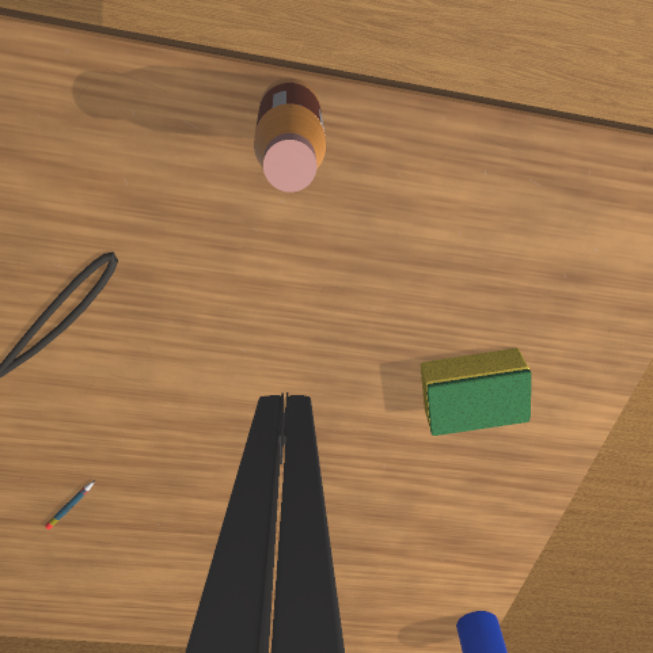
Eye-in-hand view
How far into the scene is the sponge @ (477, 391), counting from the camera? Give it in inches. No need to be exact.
approximately 22 inches
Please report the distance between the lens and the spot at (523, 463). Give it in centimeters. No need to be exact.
approximately 66 centimeters
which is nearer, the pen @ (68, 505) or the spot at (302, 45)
the pen @ (68, 505)
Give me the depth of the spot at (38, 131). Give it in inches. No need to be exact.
approximately 18 inches
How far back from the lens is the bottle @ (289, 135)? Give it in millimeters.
approximately 354 millimeters
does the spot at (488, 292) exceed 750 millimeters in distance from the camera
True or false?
false
